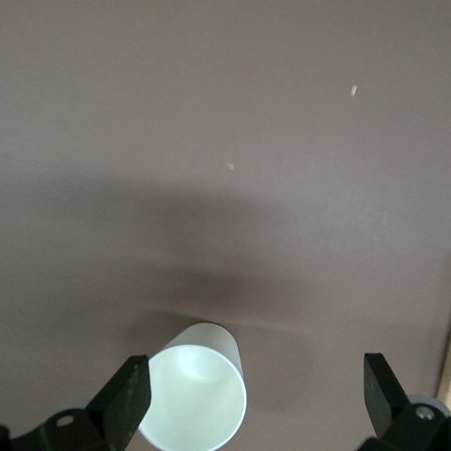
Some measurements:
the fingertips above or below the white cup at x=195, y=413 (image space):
above
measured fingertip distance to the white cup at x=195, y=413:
5.8in
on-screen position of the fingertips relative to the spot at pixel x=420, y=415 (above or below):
above
